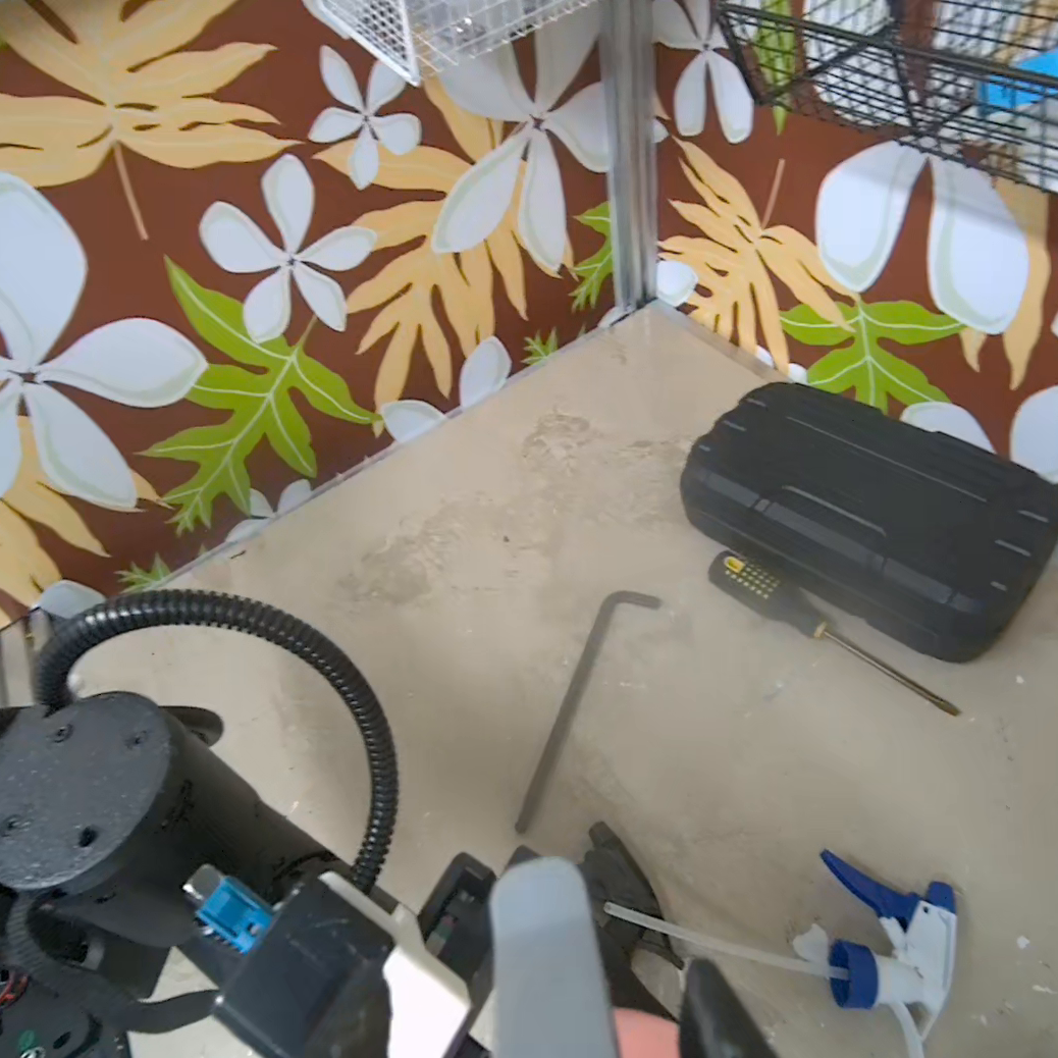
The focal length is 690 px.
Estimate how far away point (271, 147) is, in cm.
55.2
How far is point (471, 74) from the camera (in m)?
0.60
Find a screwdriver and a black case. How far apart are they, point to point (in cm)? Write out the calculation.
Screwdriver: at (740, 575), depth ≈ 52.8 cm
Black case: at (883, 512), depth ≈ 48.1 cm
Gap in the image plane ≈ 9.4 cm
Depth gap = 52.8 − 48.1 = 4.7 cm
Straight-line distance = √(gap in the image plane² + depth gap²) = √(9.4² + 4.7²) = 10.5 cm
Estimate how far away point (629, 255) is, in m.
0.79
